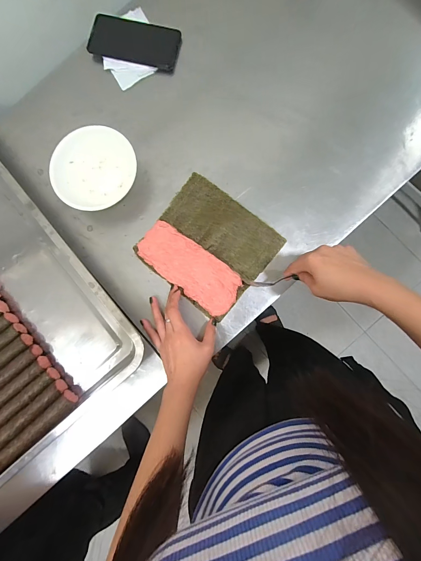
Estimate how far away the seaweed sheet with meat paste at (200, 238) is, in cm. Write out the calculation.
Edges: (165, 210), (253, 281)
Real span: about 19.5 cm
Span in the image = sqrt((253 - 165)^2 + (281 - 210)^2) = 113 px
Focal length: about 280 px
Distance from the camera = focal length * real span / span in the image = 280 * 19.5 / 113 = 48.3 cm
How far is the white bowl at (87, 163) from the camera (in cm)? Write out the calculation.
Edges: (49, 168), (137, 168)
Real span: about 15.5 cm
Span in the image = 137 - 49 = 88 px
Distance from the camera = focal length * real span / span in the image = 280 * 15.5 / 88 = 49.3 cm
